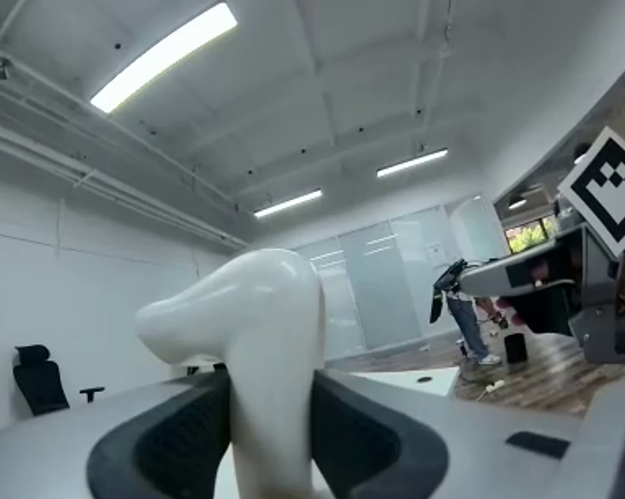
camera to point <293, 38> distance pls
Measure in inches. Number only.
84.2
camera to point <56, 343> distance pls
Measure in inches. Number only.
53.1
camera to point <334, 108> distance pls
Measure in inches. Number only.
136.3
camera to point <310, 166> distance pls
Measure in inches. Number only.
167.3
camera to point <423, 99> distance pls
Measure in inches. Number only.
146.8
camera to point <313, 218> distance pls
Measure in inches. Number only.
204.0
